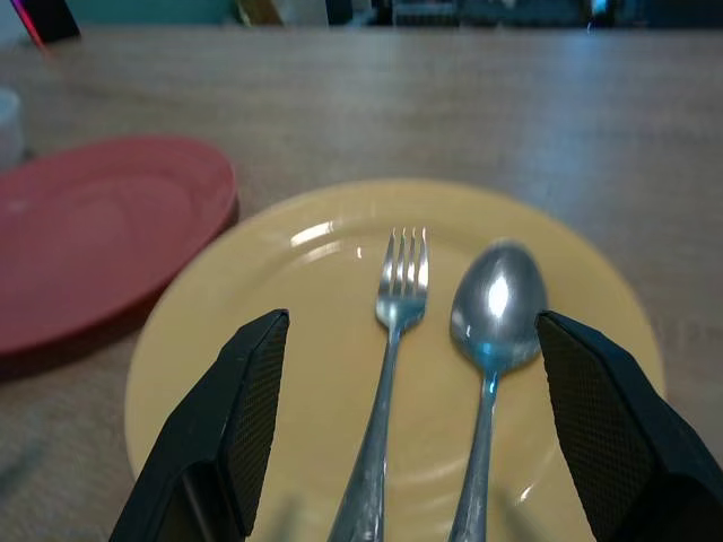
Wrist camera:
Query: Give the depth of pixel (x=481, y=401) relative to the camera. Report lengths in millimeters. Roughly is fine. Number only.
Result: 149
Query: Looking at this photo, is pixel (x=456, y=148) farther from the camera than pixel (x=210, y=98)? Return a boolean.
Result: false
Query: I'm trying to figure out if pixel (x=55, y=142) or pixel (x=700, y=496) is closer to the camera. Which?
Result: pixel (x=700, y=496)
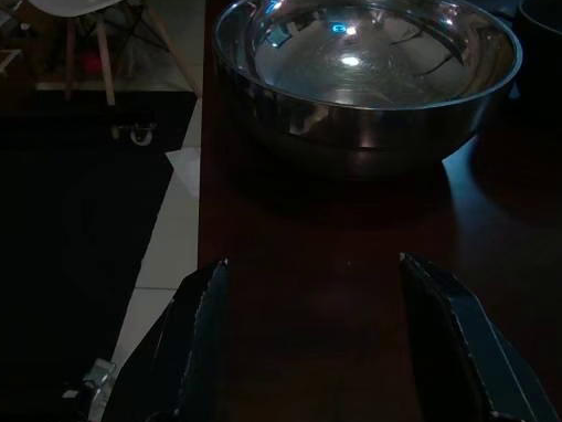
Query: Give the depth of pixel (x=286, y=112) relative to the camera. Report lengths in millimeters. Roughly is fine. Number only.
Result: 212
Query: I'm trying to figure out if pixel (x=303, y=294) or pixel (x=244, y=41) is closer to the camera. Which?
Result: pixel (x=303, y=294)
